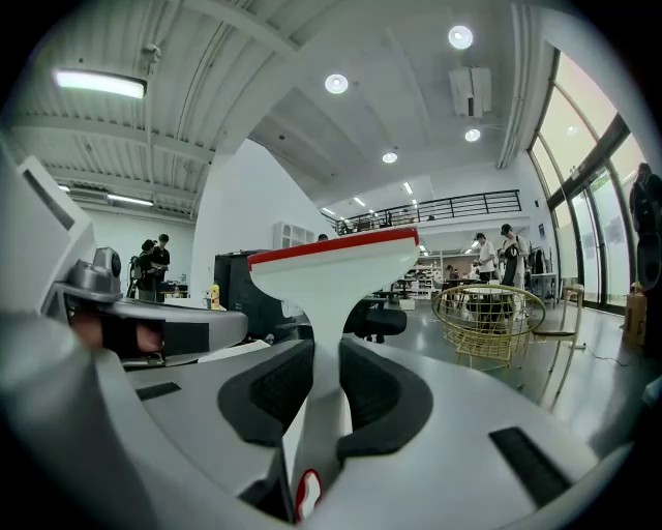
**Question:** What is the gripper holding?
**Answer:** A white squeegee with a red edge

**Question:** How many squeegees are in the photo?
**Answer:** There is one squeegee.

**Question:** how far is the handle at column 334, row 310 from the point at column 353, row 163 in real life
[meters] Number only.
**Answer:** 7.84

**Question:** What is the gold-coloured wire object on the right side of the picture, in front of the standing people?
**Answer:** A round wire-frame chair or table

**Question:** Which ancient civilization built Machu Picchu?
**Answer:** The Inca

